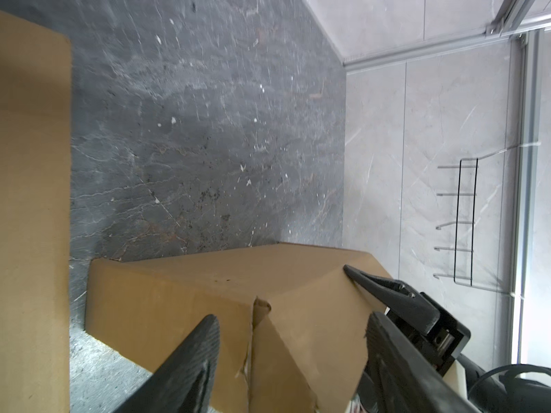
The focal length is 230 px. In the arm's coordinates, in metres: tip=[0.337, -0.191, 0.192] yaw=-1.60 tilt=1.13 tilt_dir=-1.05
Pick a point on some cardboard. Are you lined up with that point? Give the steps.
Cardboard: pixel (288, 306)
Going straight down, the gripper lands at: (197, 301)
Gap right in the image ≈ 0.023 m
Gap up in the image ≈ -0.003 m
Image right, in the arm's axes = (cos(yaw), sin(yaw)) = (cos(-1.60), sin(-1.60)) = (-0.029, -1.000)
Image up, in the arm's axes = (-sin(yaw), cos(yaw)) = (1.000, -0.029)
Move = gap right * image right + gap up * image up = 0.023 * (-0.029, -1.000) + (-0.003) * (1.000, -0.029) = (-0.004, -0.023) m
New position = tip + move = (0.337, -0.191) + (-0.004, -0.023) = (0.333, -0.214) m
Length of the move = sqrt((-0.004)^2 + (-0.023)^2) = 0.023 m
Lined up (within 0.02 m)? 0.023 >= 0.02, so no
